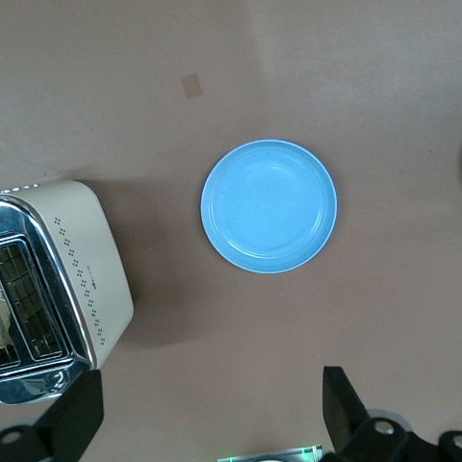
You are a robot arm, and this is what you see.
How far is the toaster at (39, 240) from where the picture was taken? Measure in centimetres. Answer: 40
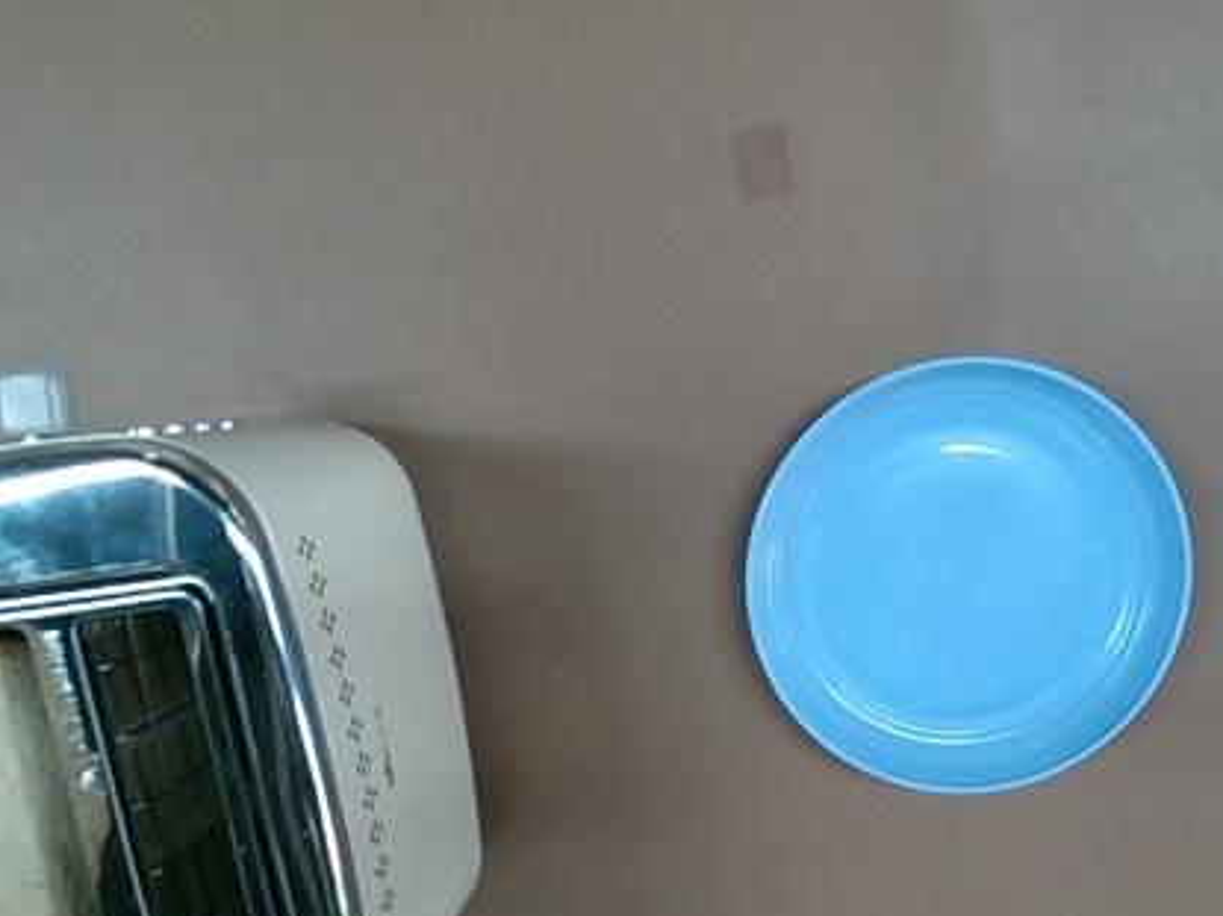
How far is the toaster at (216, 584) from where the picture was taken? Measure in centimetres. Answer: 36
